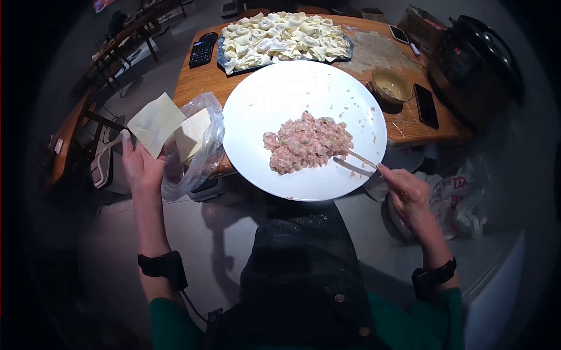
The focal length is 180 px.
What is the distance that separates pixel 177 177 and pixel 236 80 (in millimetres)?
287

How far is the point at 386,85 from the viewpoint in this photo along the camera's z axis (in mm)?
396

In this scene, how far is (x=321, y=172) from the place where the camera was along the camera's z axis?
0.333 m

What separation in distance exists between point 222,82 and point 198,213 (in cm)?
87.3

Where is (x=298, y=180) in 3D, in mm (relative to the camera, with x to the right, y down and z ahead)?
(4, -2, 323)

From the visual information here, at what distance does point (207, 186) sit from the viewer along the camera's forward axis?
63.6 cm

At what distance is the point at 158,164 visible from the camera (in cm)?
22.8

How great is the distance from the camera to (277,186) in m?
0.314

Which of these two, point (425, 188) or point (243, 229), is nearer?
point (425, 188)

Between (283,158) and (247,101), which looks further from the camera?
(247,101)

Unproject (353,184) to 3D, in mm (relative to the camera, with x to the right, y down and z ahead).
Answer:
(105, 3, 318)

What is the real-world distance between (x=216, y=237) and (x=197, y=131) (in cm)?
84.8

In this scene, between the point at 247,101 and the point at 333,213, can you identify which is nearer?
the point at 247,101

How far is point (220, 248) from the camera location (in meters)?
0.974

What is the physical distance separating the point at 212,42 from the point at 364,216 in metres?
1.179

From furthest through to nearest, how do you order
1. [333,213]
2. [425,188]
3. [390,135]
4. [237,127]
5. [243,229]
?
[243,229]
[333,213]
[390,135]
[237,127]
[425,188]

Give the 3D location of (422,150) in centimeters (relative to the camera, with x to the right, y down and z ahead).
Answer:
(63.2, -15.9, 72.0)

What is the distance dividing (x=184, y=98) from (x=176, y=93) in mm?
55

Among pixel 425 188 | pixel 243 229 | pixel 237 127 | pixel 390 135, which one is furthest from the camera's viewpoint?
pixel 243 229

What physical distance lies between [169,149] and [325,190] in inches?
13.54

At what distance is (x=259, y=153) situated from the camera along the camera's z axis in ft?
1.101

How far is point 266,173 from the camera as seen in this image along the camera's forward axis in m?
0.324

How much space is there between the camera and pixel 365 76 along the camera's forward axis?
16.82 inches
